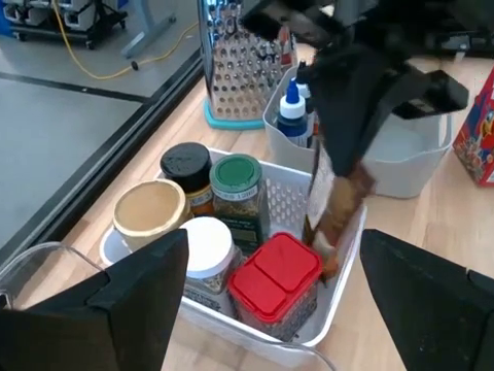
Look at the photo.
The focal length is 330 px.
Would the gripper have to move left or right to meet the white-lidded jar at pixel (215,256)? left
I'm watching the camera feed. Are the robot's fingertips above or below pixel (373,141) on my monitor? below
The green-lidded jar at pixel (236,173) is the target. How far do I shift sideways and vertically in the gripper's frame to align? left 0.8 inches and down 1.1 inches
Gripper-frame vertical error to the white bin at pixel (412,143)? down 1.5 inches
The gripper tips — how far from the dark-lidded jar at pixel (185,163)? 7.8 inches
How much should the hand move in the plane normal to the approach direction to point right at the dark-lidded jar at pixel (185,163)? left 2.5 inches and down 0.9 inches
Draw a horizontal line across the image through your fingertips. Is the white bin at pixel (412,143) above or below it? above
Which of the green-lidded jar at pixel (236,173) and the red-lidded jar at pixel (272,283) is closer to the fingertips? the red-lidded jar
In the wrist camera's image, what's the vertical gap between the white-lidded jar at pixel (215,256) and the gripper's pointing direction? down 2.6 inches
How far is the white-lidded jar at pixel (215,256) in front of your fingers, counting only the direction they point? 4.1 inches
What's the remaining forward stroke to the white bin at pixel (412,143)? 13.1 inches
